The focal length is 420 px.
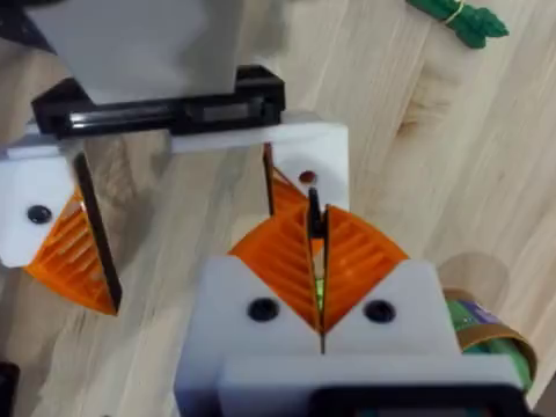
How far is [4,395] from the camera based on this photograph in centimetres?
42.6

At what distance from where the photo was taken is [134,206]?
15.58 inches

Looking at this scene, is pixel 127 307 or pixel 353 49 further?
pixel 127 307

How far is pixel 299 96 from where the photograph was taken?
0.384 metres

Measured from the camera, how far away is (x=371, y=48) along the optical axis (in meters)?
0.380

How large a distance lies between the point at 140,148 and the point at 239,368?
30.0cm

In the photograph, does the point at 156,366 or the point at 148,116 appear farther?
the point at 156,366

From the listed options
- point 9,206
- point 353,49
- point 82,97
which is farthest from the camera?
point 353,49

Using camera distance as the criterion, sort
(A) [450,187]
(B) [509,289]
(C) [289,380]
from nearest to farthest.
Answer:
(C) [289,380] < (A) [450,187] < (B) [509,289]

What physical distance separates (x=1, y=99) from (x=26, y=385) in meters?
0.280

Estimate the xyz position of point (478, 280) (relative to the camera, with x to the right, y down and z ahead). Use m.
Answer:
(0.251, 0.091, 0.513)

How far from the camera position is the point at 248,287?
154 mm

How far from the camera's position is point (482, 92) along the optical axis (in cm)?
41.8

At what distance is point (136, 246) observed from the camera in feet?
1.345

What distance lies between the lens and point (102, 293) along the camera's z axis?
0.235 metres

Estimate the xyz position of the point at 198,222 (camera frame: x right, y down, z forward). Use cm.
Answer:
(-7.5, 1.4, 41.3)

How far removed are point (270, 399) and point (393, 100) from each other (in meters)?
0.351

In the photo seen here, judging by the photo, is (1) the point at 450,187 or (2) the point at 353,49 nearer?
(2) the point at 353,49

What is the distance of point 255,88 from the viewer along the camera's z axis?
186 mm

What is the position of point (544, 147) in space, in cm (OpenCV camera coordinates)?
(30.4, -6.9, 45.9)

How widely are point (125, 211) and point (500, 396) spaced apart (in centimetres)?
35.5

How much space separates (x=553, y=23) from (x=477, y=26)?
0.101m

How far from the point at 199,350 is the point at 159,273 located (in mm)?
306
